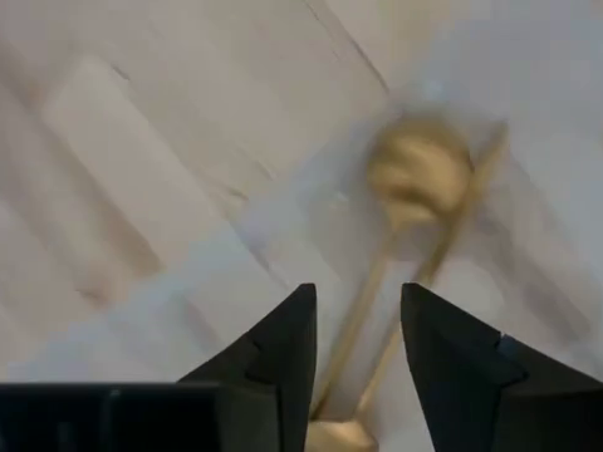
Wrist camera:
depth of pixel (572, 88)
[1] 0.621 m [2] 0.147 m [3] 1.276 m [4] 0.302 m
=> 2
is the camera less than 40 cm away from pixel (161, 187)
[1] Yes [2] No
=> 1
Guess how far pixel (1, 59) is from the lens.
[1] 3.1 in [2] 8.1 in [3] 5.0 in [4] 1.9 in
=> 2
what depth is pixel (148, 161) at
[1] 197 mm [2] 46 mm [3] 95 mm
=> 1
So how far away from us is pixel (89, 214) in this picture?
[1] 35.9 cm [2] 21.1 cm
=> 2
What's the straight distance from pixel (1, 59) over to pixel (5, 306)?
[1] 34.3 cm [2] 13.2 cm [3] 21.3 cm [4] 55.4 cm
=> 2
